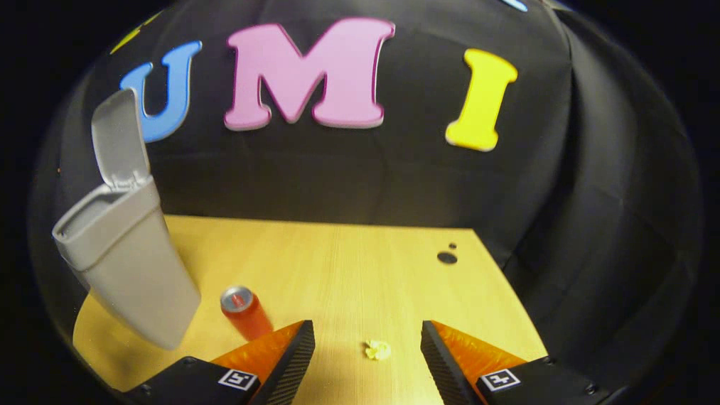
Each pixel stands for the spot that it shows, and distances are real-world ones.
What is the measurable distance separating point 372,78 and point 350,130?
137 mm

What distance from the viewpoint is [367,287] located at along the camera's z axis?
1.354 feet

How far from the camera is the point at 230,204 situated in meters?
0.565

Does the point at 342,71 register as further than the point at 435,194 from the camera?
No

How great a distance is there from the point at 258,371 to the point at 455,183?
1.922 ft

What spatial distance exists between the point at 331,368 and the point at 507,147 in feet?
2.171

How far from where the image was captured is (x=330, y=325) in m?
0.323

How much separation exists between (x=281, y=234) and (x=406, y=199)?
0.341 metres

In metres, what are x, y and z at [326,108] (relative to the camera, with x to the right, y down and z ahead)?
(-0.067, -0.222, 0.427)

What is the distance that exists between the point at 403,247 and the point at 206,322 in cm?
47.9

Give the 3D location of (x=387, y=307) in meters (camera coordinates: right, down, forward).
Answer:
(0.051, 0.214, 0.367)

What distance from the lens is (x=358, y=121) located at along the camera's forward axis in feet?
1.473

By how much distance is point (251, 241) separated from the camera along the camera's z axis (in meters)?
0.518

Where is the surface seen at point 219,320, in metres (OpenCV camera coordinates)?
(-0.253, 0.229, 0.293)

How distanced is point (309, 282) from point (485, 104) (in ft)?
1.935

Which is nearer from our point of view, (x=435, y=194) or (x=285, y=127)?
(x=285, y=127)

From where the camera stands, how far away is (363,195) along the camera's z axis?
56.4 cm

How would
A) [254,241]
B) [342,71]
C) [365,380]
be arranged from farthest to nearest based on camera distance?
[254,241]
[342,71]
[365,380]

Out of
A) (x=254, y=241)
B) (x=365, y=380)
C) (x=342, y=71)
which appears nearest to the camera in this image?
(x=365, y=380)

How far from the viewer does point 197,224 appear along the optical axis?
0.557 metres

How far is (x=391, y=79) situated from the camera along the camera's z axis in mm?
391

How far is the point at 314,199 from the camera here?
56.7cm

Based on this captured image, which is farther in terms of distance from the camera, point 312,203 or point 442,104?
point 312,203
